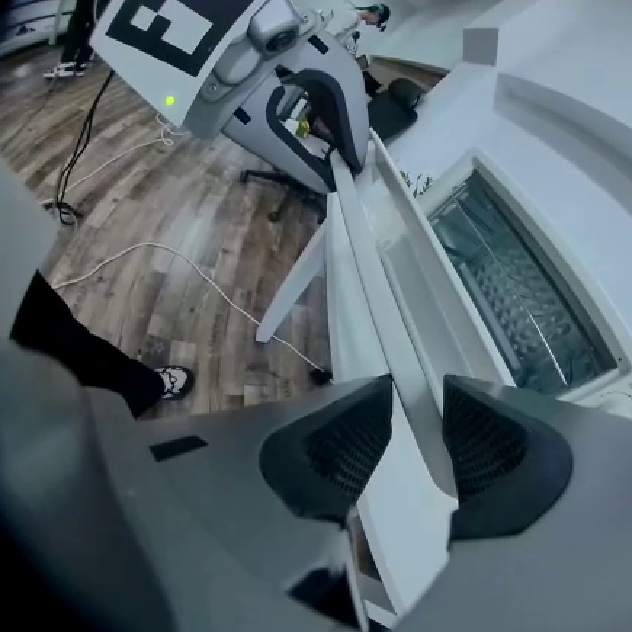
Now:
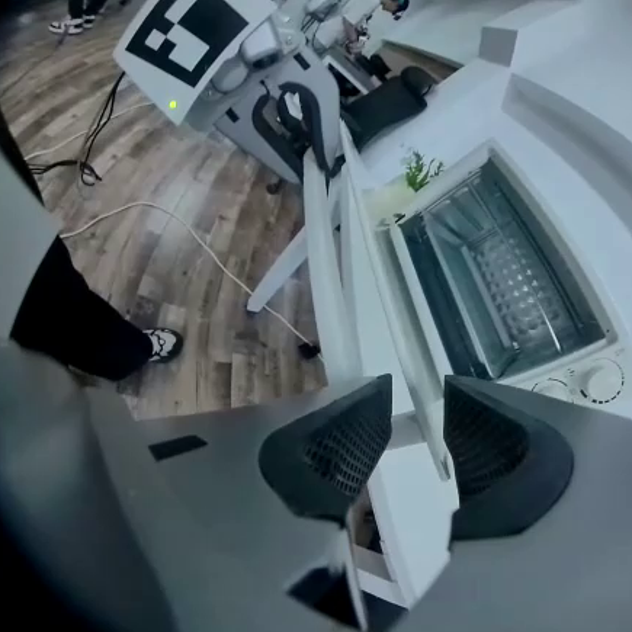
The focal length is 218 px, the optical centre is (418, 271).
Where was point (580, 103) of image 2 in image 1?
[571, 94]
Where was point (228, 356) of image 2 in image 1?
[240, 389]
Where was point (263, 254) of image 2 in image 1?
[269, 284]
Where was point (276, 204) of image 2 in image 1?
[279, 232]
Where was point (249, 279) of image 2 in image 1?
[256, 310]
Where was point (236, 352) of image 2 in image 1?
[247, 384]
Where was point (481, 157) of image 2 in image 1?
[466, 169]
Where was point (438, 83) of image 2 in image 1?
[426, 92]
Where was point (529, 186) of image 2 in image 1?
[519, 196]
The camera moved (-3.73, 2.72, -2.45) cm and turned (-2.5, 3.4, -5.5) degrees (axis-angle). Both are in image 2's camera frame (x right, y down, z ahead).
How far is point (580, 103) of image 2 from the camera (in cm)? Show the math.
Same point in image 1: (571, 94)
Lens distortion: too large to triangulate
Depth: about 61.2 cm
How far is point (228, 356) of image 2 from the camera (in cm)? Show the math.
Same point in image 1: (240, 389)
Lens distortion: too large to triangulate
Depth: about 62.9 cm
